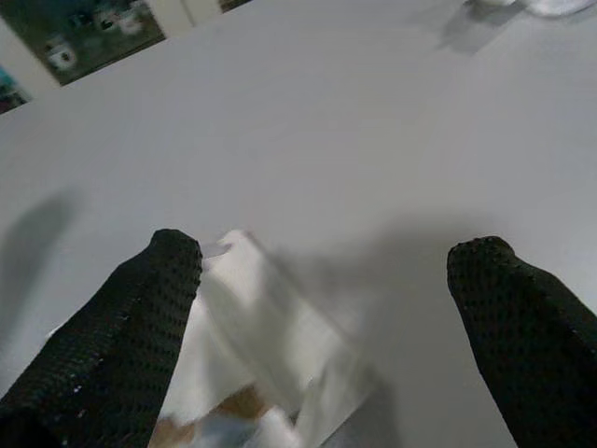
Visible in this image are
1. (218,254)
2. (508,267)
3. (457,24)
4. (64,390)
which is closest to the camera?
(64,390)

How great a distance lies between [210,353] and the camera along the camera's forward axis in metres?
0.16

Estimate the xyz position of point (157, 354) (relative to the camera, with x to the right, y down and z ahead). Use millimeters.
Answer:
(-26, 25, 71)

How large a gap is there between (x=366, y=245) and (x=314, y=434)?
8.0 cm

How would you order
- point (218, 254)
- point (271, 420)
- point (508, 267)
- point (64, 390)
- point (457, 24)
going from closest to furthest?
point (64, 390), point (508, 267), point (271, 420), point (218, 254), point (457, 24)

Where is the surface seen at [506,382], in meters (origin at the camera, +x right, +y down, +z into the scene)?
(0.042, 0.032, 0.075)

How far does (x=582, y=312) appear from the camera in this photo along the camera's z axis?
65mm

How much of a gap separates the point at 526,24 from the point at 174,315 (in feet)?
0.88

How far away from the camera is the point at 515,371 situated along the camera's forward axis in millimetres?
72

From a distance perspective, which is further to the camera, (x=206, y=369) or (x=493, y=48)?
(x=493, y=48)

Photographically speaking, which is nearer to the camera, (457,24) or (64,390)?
(64,390)

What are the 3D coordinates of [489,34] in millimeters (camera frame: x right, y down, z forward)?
(123, -118, 239)

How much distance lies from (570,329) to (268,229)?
0.15 meters

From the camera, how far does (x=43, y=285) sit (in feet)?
0.72

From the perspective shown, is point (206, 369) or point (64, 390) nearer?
point (64, 390)

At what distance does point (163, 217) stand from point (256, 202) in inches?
2.34

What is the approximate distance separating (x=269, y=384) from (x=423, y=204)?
10.4 cm

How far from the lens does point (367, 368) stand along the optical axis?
139 mm

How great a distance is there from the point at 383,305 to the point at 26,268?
0.717 feet

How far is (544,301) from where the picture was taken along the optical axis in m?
0.07

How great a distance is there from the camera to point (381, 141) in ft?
0.69

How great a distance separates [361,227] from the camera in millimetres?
179

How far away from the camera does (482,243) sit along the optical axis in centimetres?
9.3
